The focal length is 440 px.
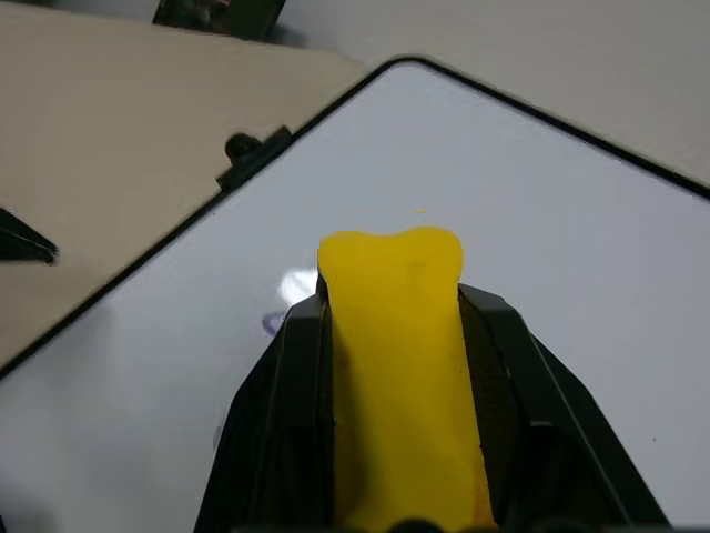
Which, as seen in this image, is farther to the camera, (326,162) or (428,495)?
(326,162)

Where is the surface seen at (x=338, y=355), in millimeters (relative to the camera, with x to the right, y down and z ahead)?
(-2, 18, 90)

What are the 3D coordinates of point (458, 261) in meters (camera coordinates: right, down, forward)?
(0.025, -0.001, 0.100)

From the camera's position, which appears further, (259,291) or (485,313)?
(259,291)

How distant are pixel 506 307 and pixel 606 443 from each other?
3.1 cm

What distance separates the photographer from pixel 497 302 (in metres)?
0.089

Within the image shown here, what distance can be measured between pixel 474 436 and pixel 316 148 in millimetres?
118

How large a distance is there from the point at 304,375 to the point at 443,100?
13.6 cm

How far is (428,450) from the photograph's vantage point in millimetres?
80

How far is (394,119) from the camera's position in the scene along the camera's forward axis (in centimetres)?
16.8

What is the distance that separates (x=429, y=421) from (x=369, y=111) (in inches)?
4.96

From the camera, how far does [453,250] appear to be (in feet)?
0.333

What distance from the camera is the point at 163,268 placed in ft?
0.477

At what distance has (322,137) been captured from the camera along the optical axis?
0.546 feet

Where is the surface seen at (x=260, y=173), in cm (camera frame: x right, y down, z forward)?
(-3.3, -3.4, 16.0)

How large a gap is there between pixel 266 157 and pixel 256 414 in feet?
0.373

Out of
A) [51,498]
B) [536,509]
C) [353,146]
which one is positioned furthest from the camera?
[353,146]

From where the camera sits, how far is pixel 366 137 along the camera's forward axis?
0.166 m

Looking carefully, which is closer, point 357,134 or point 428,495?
point 428,495

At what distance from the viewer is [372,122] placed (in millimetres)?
168

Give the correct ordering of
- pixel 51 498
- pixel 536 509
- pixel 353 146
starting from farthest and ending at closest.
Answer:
pixel 353 146, pixel 51 498, pixel 536 509

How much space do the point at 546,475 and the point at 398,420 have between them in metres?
0.028

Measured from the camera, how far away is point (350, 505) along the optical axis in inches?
3.14
